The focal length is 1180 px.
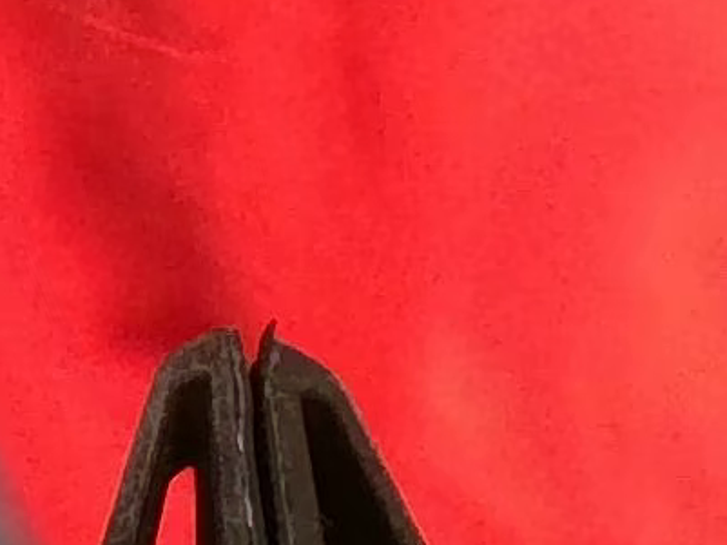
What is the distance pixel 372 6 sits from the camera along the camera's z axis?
18.7cm

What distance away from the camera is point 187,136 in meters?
0.170

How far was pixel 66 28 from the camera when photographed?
16.8 centimetres

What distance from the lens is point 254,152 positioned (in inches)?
6.86

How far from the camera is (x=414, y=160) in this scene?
193mm

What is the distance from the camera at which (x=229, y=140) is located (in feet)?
0.567

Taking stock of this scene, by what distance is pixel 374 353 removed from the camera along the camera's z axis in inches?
7.58

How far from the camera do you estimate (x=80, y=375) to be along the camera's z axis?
0.540 feet

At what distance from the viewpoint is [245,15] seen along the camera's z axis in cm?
17.6

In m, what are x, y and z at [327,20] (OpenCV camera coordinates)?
(-0.006, -0.037, 0.182)
